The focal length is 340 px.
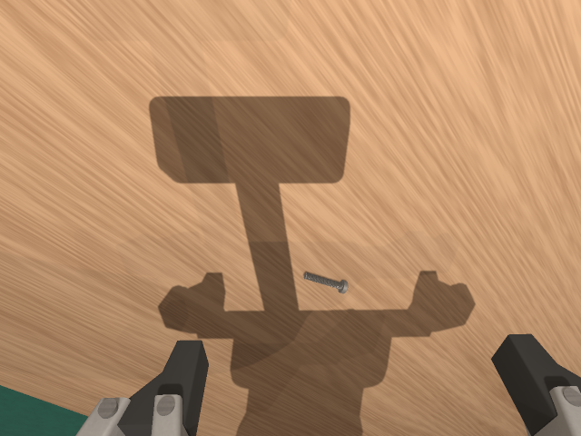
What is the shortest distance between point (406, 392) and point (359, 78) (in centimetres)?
26.1

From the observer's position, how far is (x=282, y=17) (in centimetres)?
11.6

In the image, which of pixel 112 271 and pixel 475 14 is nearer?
pixel 475 14

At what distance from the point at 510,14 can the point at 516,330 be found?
0.653ft

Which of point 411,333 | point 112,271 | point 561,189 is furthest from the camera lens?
point 411,333

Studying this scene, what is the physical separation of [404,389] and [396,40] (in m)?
0.264

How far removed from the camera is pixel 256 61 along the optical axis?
4.92 inches

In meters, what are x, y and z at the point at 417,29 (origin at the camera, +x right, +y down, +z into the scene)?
(0.045, -0.066, 0.119)

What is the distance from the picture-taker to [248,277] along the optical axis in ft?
0.643

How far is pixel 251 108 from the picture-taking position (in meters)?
0.136

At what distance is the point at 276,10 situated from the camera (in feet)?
0.377

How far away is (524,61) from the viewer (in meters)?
0.125

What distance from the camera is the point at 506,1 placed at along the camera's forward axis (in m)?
0.113

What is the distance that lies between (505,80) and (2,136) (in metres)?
0.206

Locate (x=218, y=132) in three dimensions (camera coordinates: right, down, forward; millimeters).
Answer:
(-30, -36, 142)

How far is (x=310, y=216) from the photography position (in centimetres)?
16.9

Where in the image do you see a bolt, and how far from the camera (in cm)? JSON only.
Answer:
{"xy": [328, 282], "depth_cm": 19.1}

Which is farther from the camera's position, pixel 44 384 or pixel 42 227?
pixel 44 384
